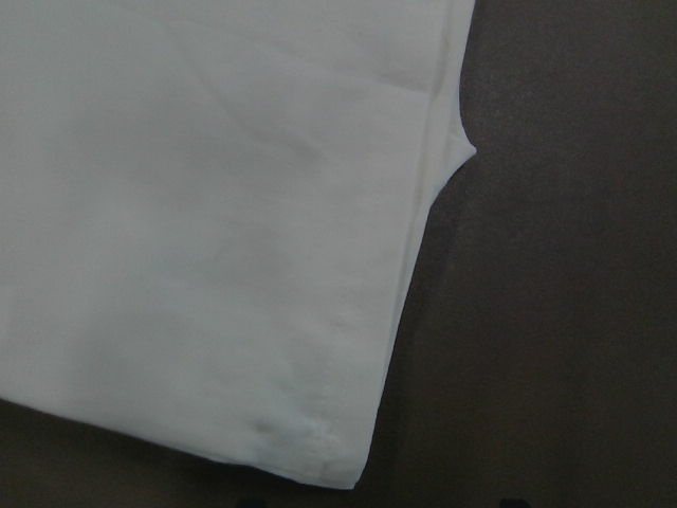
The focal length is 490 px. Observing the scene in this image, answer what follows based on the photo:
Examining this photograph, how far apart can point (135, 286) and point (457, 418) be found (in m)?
0.126

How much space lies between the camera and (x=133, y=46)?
0.195 metres

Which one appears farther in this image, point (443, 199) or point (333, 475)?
point (443, 199)

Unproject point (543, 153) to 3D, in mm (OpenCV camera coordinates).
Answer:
(90, -44, 217)

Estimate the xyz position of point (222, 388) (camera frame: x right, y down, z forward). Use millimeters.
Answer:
(-40, 47, 169)

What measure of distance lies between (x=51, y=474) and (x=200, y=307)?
0.228ft

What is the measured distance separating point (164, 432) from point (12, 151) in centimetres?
11.3

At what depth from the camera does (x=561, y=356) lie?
0.195 meters

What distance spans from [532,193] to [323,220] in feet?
0.305

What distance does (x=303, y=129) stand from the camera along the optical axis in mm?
198

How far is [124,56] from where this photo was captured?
0.193 meters

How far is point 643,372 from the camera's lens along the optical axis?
19.9 cm

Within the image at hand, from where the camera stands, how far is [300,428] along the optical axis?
0.559ft

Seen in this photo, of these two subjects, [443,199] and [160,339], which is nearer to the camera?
[160,339]

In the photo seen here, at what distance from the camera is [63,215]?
0.173 meters

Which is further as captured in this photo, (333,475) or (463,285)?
(463,285)

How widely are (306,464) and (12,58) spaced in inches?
7.21

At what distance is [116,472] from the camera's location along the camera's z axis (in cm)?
15.9

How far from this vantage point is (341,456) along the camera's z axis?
170 millimetres

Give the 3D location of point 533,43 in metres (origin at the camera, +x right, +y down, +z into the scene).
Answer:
(0.091, -0.098, 0.231)

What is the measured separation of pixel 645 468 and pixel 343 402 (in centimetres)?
12.2
